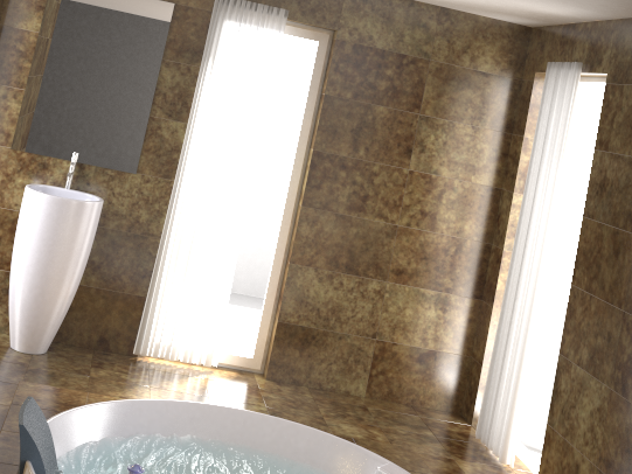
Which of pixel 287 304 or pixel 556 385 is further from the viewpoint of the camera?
pixel 287 304

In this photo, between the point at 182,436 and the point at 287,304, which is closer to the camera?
the point at 182,436

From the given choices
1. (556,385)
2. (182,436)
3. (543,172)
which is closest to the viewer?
(182,436)

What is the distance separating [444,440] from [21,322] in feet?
8.18

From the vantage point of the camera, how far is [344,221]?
6.56 m

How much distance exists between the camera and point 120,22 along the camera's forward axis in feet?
20.0

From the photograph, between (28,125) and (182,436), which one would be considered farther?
(28,125)

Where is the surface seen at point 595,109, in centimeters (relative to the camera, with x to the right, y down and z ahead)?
(174, -79, 636)

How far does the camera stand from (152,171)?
20.7 feet

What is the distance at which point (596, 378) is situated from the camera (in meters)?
5.21

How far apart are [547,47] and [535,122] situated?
49cm

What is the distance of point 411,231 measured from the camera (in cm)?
665

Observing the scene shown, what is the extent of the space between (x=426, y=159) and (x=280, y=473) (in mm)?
2405

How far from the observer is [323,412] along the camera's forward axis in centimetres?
625

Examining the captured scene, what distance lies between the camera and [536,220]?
6000mm

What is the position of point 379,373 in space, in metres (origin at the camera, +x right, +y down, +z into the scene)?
(0.39, 0.81, 6.75)

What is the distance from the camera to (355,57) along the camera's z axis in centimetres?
641

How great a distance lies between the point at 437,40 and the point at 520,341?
1890mm

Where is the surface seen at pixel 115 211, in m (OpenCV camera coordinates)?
(-1.23, -0.15, 6.31)

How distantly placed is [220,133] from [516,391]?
2242 mm

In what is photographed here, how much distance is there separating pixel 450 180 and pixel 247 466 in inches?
98.0

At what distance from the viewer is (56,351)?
20.3 ft

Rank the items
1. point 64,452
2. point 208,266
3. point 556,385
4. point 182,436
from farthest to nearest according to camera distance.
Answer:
point 208,266
point 556,385
point 182,436
point 64,452
